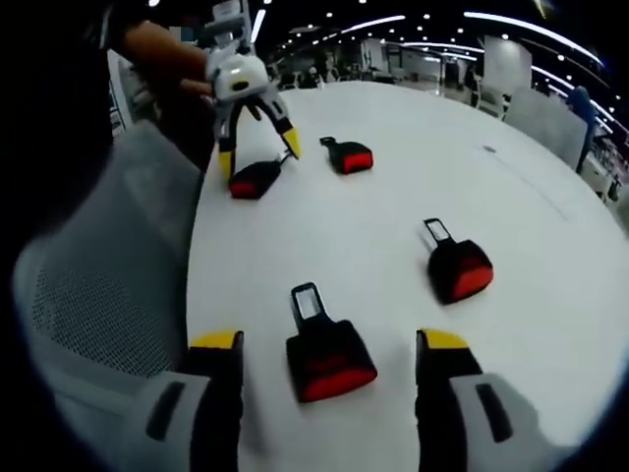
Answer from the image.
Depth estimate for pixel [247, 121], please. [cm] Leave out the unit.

65.7

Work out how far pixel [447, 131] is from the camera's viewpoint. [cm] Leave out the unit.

40.9

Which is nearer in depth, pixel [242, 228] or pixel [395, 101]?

pixel [242, 228]

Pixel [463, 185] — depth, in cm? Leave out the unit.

24.8

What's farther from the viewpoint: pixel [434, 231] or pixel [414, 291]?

pixel [434, 231]

